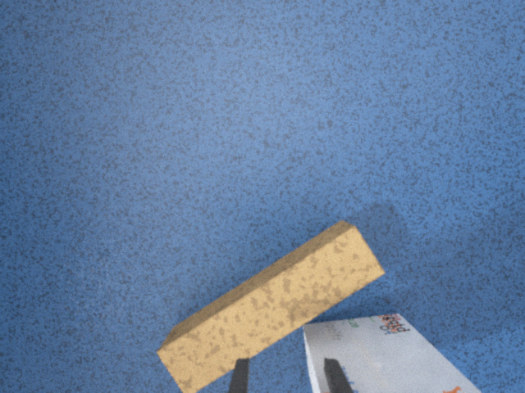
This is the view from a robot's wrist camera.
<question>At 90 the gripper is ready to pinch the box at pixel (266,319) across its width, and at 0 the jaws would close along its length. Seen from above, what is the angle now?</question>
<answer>33°</answer>
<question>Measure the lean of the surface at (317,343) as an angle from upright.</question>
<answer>0°</answer>
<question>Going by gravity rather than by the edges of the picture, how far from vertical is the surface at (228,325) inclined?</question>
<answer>90°</answer>
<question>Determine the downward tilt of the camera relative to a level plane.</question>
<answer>88°</answer>
